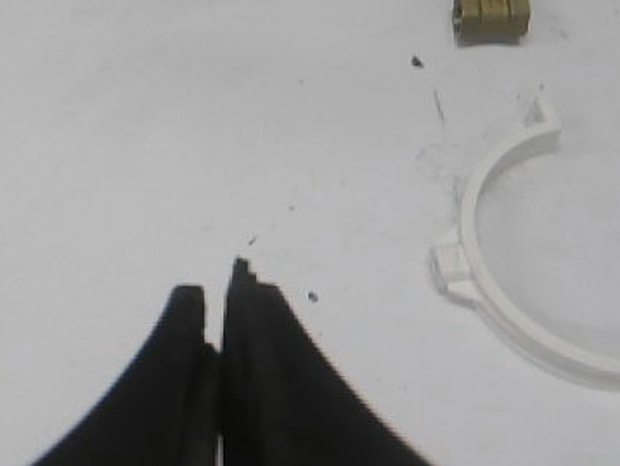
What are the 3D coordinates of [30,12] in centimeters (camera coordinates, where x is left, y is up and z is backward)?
(15.2, 11.9, -44.4)

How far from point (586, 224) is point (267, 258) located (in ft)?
0.466

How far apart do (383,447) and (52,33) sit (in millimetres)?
403

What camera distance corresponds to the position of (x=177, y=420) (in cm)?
8.5

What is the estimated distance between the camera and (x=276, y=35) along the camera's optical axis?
44.0 centimetres

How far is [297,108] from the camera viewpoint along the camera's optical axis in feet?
1.372

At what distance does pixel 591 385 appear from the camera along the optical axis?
35.8 cm

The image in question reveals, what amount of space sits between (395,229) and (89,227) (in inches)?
5.48

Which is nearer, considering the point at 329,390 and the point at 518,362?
the point at 329,390

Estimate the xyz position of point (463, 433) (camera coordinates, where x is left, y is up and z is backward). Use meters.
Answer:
(-0.058, -0.077, -0.347)

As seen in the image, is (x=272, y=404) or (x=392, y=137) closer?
(x=272, y=404)

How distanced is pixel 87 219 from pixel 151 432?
315 mm

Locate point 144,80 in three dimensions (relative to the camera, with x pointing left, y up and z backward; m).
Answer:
(0.084, 0.078, -0.424)

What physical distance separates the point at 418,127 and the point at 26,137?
7.54 inches

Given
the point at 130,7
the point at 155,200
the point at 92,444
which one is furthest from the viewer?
the point at 130,7

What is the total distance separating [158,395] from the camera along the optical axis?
0.092 m

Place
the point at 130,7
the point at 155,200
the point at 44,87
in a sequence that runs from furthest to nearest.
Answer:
the point at 130,7, the point at 44,87, the point at 155,200

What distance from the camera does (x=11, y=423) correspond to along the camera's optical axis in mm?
340

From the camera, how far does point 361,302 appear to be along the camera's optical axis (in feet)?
1.216

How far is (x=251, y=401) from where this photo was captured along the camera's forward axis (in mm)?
93

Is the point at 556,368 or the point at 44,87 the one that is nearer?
the point at 556,368

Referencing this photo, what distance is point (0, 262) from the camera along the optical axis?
1.223 ft

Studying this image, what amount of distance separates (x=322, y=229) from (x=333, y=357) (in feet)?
0.195
